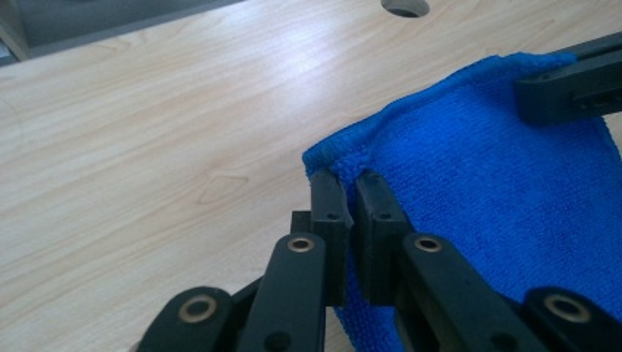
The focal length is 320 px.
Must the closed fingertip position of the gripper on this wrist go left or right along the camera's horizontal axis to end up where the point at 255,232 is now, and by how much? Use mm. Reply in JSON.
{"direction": "left", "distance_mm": 39}

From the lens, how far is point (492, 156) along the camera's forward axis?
0.127 metres

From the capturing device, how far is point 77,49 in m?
0.252

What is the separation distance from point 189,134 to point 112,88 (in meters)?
0.077

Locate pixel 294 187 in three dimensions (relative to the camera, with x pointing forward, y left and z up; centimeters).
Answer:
(18.8, 1.0, -0.6)

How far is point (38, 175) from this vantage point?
184mm

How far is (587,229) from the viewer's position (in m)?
0.130

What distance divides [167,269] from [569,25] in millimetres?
410

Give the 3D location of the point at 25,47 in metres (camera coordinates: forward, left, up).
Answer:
(1.102, 0.995, 0.448)

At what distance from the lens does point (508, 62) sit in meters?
0.124

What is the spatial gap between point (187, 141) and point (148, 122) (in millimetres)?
33

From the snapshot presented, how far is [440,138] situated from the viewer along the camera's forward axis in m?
0.118

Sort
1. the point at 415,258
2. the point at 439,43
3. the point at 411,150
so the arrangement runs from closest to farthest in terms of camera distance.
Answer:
the point at 415,258 < the point at 411,150 < the point at 439,43

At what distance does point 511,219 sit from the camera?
0.126m

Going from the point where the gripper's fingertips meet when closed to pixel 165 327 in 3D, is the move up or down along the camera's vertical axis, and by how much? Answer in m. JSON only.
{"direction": "down", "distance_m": 0.018}

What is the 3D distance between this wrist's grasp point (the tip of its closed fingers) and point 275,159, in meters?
0.094

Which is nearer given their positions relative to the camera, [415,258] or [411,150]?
[415,258]

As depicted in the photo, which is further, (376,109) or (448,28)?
(448,28)

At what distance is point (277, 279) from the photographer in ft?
0.193

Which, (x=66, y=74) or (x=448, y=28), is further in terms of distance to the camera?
(x=448, y=28)

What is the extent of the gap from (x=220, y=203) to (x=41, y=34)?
1497mm

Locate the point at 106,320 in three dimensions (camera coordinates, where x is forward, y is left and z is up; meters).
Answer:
(0.143, 0.093, -0.065)

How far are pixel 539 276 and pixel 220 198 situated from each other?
154mm

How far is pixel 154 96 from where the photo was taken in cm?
22.7

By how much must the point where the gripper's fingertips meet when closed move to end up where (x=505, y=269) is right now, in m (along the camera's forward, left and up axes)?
(0.008, -0.065, -0.028)

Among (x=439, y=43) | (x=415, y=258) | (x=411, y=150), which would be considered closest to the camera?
(x=415, y=258)

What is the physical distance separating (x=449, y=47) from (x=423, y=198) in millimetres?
223
